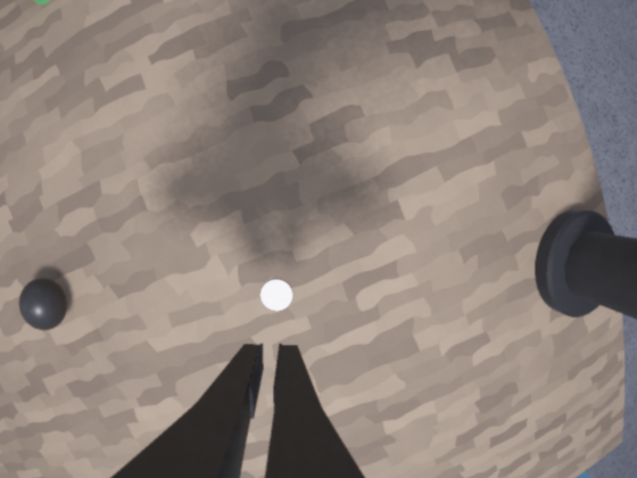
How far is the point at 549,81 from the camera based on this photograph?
25.9 centimetres

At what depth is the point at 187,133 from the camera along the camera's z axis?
0.244 meters

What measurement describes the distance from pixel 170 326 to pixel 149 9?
0.788 ft

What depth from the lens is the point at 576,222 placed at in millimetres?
252

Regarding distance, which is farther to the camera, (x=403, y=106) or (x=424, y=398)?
(x=424, y=398)

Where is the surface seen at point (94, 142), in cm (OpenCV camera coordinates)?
(-16.4, -7.1, 23.8)

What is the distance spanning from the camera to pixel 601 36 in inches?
37.85

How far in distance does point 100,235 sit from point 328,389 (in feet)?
0.674

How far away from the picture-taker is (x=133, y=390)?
0.851 ft

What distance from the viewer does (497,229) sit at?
0.879ft

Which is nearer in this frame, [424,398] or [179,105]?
[179,105]

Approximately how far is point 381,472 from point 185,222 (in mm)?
263

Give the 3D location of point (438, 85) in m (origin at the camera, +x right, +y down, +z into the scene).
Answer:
(0.089, -0.112, 0.253)

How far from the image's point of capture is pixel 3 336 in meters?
0.246

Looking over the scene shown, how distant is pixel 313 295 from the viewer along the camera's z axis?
0.262m

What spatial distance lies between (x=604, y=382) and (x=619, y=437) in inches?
4.41
